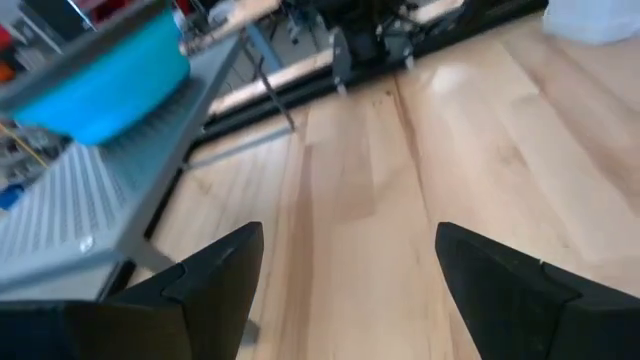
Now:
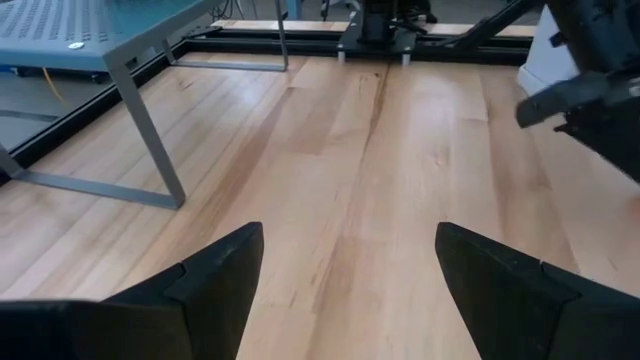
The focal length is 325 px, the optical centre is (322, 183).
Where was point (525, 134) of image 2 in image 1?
[600, 90]
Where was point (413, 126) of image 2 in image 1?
[459, 135]
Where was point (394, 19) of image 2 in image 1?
[379, 28]
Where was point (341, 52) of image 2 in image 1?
[340, 85]
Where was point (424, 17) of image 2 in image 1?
[404, 7]
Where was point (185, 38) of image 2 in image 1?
[190, 141]
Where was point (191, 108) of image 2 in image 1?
[221, 212]
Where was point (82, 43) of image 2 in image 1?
[91, 236]
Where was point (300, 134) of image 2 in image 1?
[342, 197]
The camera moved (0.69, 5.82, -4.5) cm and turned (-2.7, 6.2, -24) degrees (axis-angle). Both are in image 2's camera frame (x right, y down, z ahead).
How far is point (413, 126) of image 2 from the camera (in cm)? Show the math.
Match in image 1: (459, 135)
Lens distortion: small
Without the rotation = (459, 135) rotated by (2.7, -6.2, 24) degrees = (431, 173)
Shift in y = 173 - 126 = 47 px
Pixels from centre = 173 - 183 = -10 px
Depth = (focal length * move down - pixels from centre * move ahead) / shift = (325 * 5.82 - (-10) * (-4.5)) / 47 = (1891.5 - 45) / 47 = 1846.5 / 47 = 39.3 cm
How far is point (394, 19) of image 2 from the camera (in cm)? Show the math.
Match in image 1: (379, 28)
Lens distortion: small
Without the rotation = (379, 28) rotated by (2.7, -6.2, 24) degrees = (406, 43)
Shift in y = 43 - 19 = 24 px
Pixels from centre = 43 - 183 = -140 px
Depth = (focal length * move down - pixels from centre * move ahead) / shift = (325 * 5.82 - (-140) * (-4.5)) / 24 = (1891.5 - 630) / 24 = 1261.5 / 24 = 52.6 cm
